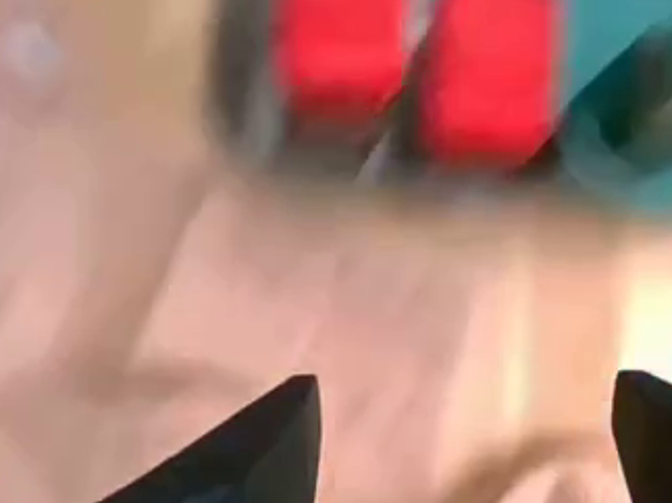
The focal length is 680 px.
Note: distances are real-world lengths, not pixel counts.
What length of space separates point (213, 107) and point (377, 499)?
0.202 metres

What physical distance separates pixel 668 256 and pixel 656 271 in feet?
0.035

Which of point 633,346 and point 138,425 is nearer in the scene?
point 138,425

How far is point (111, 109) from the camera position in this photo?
0.330 metres

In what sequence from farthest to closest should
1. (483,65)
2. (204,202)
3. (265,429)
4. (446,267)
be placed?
(446,267)
(204,202)
(483,65)
(265,429)

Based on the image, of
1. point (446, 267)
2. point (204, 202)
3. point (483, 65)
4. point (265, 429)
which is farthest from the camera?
point (446, 267)

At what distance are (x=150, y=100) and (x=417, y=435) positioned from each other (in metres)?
0.202

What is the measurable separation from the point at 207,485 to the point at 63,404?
238 millimetres

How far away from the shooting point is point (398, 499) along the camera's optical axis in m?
0.314

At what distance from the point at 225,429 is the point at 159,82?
27.8cm

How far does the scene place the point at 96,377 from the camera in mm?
296

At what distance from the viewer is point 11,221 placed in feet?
1.017

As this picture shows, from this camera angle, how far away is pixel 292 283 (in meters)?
0.313

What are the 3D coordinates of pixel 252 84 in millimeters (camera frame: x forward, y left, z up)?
(335, 39, 79)

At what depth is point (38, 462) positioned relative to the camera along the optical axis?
0.926ft

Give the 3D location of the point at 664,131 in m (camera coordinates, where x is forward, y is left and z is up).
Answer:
(0.259, -0.129, 0.047)

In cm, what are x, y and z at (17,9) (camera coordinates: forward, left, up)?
(33.2, 14.5, 11.1)

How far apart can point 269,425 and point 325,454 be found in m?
0.239

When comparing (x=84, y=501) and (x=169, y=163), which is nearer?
(x=84, y=501)

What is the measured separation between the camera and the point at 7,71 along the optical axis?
32.2cm

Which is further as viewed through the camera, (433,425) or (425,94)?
(433,425)

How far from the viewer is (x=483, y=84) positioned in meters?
0.253

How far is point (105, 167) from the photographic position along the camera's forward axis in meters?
0.322
